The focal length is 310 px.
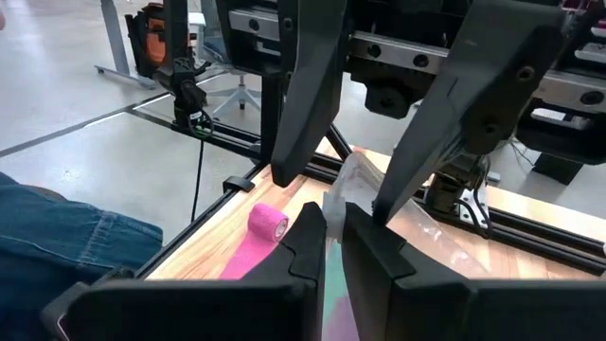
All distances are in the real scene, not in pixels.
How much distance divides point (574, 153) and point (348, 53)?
4.24 inches

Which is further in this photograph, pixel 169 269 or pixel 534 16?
pixel 169 269

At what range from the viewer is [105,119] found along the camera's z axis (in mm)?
2288

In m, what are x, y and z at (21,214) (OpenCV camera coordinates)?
(-0.388, 0.064, 0.420)

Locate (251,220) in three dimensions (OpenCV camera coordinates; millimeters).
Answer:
(-81, 84, 499)

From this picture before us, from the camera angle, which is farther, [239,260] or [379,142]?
[379,142]

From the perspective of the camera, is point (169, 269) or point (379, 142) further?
point (379, 142)

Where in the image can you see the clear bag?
(417, 227)

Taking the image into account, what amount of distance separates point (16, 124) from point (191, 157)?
1277mm

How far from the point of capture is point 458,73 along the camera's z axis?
100mm

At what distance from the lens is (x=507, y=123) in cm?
11.8

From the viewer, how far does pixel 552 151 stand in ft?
0.44

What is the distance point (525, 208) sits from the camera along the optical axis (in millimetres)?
638

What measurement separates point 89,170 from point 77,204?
1.54m

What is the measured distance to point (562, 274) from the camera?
49.8cm

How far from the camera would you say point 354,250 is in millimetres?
84

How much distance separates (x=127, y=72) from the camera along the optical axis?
2949 millimetres

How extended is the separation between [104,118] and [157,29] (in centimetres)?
101.7
